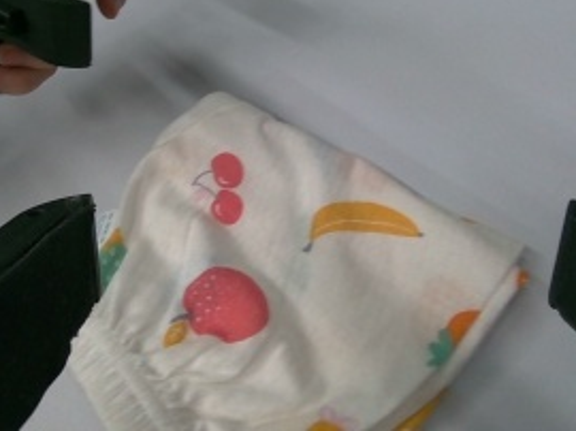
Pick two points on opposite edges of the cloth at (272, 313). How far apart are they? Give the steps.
Real size ≈ 14.3 cm
Edges: (107, 225), (438, 403)
Apparent size = √((438 - 107)² + (403 - 225)²) = 376 px
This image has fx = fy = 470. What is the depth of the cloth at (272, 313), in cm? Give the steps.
Depth = focal length · real size / apparent size = 470 · 14.3 / 376 = 17.9 cm
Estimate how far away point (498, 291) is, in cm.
15.3
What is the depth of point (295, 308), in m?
0.176
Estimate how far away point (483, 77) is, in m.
0.215
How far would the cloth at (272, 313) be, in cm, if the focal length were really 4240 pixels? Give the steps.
Depth = focal length · real size / apparent size = 4240 · 14.3 / 376 = 161.3 cm
